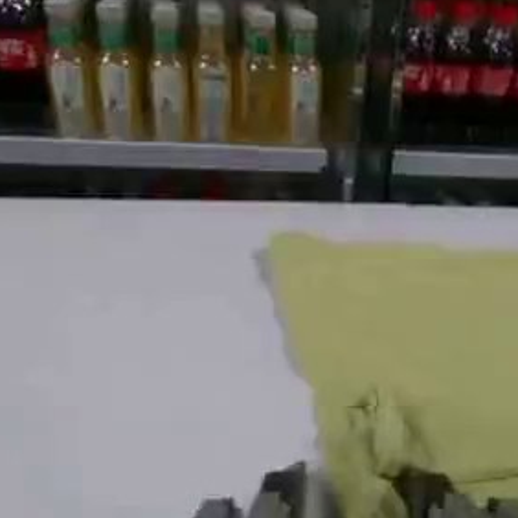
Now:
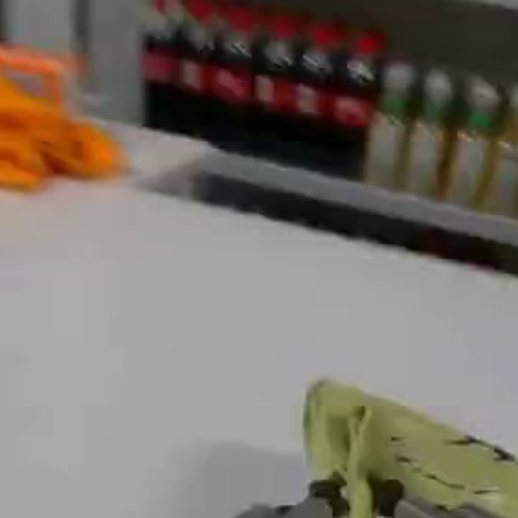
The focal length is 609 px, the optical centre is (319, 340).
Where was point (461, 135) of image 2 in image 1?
[151, 60]
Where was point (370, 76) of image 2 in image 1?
[22, 7]
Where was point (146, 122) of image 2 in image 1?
out of view
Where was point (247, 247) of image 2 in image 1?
out of view
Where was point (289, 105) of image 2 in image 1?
out of view
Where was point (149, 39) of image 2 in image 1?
out of view
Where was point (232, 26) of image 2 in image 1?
out of view
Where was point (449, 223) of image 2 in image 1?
[165, 161]
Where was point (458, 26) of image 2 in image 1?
out of view
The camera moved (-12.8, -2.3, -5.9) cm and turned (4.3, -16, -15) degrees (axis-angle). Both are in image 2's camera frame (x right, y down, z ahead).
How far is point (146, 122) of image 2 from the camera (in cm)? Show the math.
Match in image 1: out of view, so can't triangulate
Depth by eye: about 112.3 cm
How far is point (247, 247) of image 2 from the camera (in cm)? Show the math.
Match in image 1: out of view, so can't triangulate
Depth by eye: about 53.0 cm
